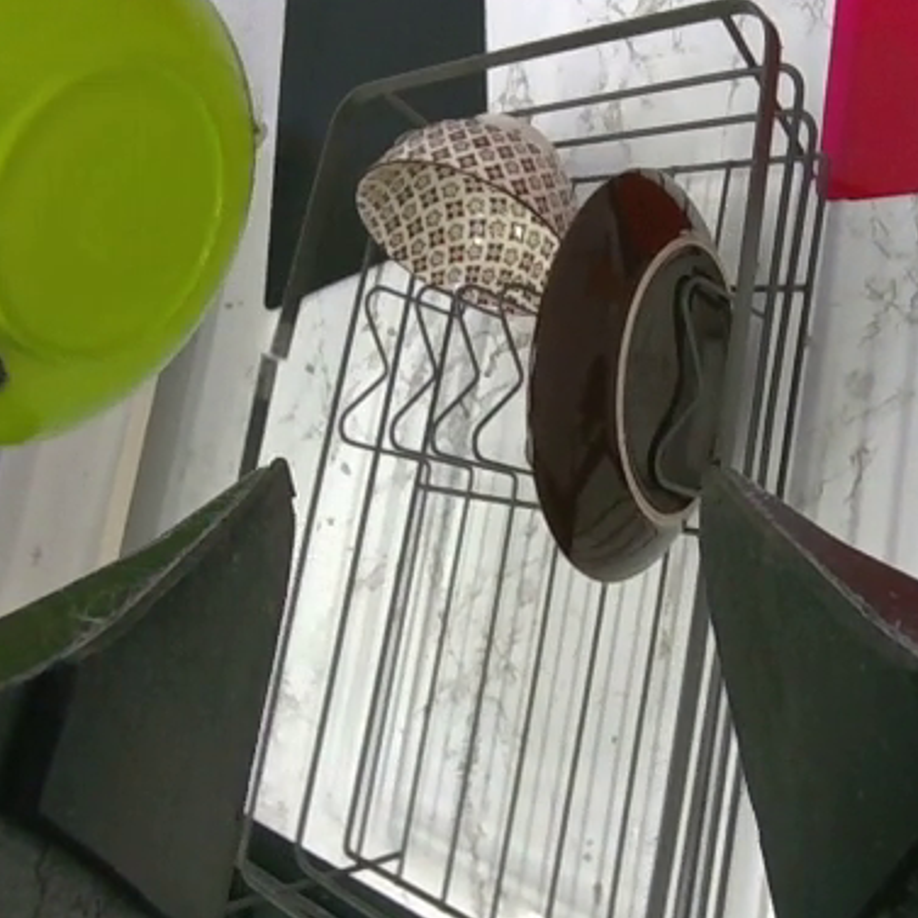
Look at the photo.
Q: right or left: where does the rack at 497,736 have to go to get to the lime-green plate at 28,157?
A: left
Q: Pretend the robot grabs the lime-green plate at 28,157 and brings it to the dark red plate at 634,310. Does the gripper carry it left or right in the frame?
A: right
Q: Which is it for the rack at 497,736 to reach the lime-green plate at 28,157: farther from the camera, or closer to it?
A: closer
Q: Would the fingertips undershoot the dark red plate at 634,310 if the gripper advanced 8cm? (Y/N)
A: Y
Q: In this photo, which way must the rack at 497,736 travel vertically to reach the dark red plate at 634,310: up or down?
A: up
